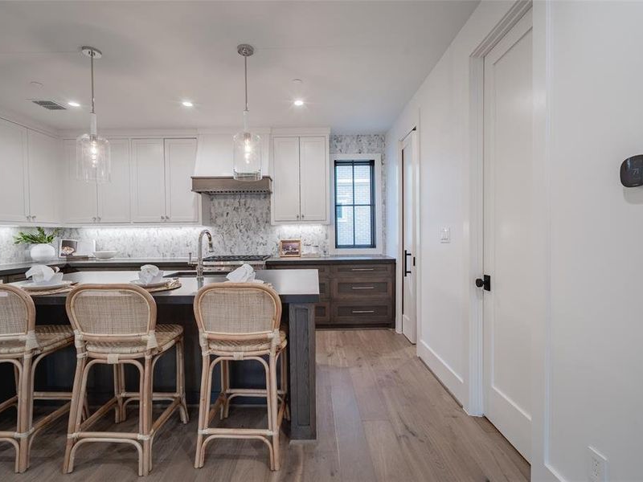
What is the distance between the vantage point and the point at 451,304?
2.50 metres

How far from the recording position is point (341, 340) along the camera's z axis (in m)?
3.77

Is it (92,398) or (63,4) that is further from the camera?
(92,398)

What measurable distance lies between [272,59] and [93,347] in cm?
237

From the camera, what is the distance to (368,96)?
3.39 m

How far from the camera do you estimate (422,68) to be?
285 centimetres

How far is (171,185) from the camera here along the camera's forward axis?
4384 mm

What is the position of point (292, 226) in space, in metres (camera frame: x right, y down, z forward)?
(-0.43, -0.22, 4.73)

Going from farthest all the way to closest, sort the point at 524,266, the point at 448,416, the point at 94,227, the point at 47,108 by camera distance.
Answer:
the point at 94,227 > the point at 47,108 > the point at 448,416 > the point at 524,266

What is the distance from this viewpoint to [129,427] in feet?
6.74

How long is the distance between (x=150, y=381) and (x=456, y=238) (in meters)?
2.15

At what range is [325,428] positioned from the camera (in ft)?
6.74

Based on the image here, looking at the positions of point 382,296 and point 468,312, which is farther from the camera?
point 382,296

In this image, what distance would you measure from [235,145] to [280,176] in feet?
6.56

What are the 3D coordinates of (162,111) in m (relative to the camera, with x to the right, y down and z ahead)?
(-1.82, -1.49, 3.71)

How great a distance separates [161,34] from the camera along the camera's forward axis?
2282 millimetres

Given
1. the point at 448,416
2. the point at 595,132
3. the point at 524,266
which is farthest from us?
the point at 448,416

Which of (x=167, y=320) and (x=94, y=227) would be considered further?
(x=94, y=227)

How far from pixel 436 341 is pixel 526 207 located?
1504 mm

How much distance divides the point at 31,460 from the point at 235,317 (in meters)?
1.40

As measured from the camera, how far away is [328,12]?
6.90ft

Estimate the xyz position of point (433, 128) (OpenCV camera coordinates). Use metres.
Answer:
(0.96, -0.97, 2.84)

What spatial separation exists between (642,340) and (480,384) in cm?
133
